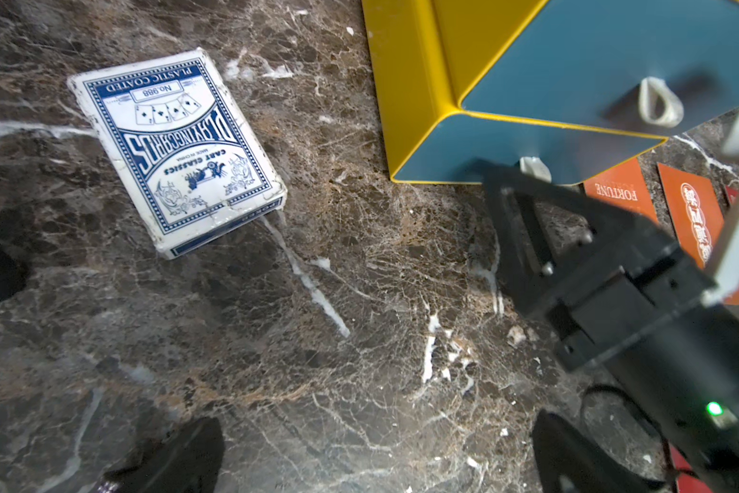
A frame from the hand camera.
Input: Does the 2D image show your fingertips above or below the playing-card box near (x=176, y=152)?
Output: Below.
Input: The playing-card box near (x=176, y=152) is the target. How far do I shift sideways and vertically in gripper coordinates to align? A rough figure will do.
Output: 10cm to the left, 6cm up.
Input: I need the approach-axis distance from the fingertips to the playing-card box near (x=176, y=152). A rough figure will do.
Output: 10cm.
